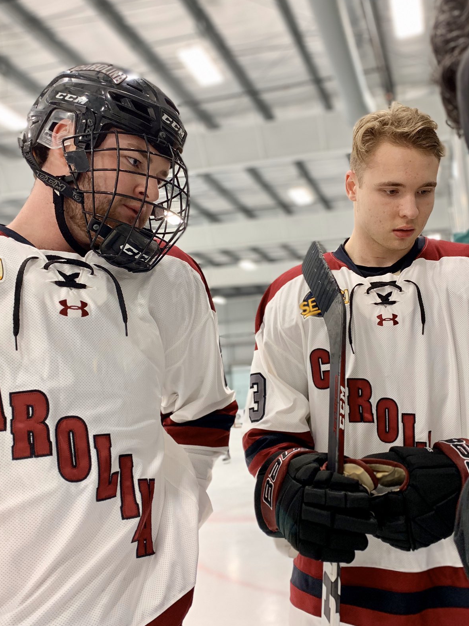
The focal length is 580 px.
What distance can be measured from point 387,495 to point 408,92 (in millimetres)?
6995

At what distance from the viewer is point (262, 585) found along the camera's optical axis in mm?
3199

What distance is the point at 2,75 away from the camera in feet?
19.4

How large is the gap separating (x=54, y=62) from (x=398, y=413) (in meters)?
5.84

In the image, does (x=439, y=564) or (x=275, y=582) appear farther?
(x=275, y=582)

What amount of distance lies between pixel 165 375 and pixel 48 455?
0.39m

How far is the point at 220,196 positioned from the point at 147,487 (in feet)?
31.0

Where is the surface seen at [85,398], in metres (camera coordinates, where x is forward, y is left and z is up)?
(1.02, 0.26, -0.15)

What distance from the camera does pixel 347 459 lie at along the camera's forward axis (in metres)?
1.11

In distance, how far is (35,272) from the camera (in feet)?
3.44

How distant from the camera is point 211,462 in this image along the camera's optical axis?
1.35 metres

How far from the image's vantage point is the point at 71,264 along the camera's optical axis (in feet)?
3.64

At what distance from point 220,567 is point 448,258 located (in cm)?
280

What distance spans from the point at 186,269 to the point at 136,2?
449 centimetres

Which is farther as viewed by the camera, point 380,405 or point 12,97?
point 12,97

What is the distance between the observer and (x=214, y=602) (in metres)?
3.00

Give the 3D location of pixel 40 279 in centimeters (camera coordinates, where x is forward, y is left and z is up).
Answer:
(105, 35, 6)

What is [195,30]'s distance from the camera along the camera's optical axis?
5.34 meters

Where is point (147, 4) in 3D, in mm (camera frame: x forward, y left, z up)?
(4974, 757, 2683)

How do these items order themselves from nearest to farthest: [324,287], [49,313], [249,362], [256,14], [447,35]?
[447,35], [49,313], [324,287], [256,14], [249,362]

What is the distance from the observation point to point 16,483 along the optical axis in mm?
931

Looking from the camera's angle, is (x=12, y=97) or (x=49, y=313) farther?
(x=12, y=97)

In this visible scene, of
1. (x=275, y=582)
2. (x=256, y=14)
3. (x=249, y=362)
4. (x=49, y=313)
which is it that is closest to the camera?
(x=49, y=313)
